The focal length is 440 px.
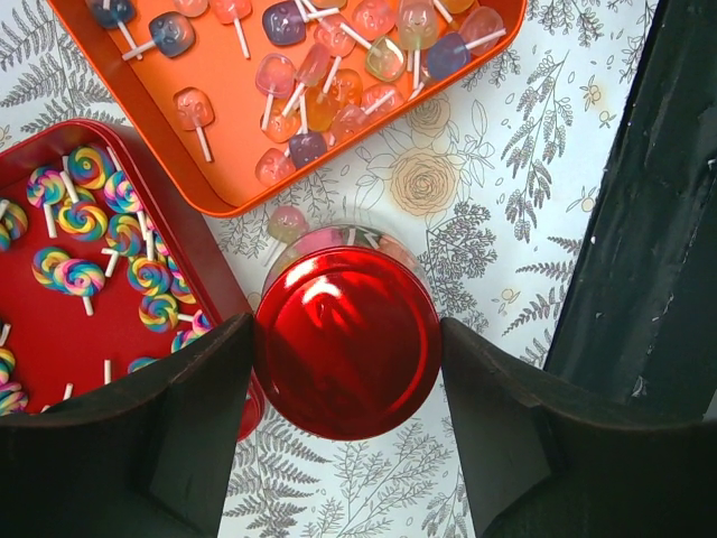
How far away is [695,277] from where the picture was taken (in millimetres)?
282

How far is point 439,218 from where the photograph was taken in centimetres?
27.1

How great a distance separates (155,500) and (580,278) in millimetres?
279

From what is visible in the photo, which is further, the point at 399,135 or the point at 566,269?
the point at 566,269

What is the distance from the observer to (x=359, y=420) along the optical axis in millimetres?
146

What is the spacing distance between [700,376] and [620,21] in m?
0.236

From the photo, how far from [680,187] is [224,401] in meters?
0.297

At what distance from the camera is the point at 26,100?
251 mm

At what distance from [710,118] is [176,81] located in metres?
0.315

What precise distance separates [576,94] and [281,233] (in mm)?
193

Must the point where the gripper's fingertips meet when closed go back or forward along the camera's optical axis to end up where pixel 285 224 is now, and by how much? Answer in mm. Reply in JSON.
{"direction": "forward", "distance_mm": 120}

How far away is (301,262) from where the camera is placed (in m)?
0.137

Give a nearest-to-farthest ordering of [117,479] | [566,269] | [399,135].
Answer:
[117,479]
[399,135]
[566,269]

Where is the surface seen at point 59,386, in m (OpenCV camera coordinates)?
(-0.193, 0.075, 0.289)

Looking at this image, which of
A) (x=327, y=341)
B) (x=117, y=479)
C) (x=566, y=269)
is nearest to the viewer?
(x=117, y=479)

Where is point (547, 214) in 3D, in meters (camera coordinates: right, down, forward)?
(0.122, -0.036, 0.271)

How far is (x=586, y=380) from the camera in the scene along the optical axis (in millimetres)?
298

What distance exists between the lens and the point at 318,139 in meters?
0.247

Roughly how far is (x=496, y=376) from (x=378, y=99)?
193mm

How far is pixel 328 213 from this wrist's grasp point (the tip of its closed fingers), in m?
0.132

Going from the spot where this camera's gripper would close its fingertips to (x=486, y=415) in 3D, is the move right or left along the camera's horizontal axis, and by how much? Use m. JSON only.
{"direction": "right", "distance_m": 0.032}

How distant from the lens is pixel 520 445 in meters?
0.078

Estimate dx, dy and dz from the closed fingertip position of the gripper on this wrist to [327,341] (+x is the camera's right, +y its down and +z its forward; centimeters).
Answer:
(-0.6, 0.4, -1.0)

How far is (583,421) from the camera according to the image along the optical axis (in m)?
0.061

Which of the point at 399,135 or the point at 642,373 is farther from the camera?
the point at 642,373

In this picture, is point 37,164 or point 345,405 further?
point 37,164

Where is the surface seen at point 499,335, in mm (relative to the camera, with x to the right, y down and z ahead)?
(99, 41, 289)
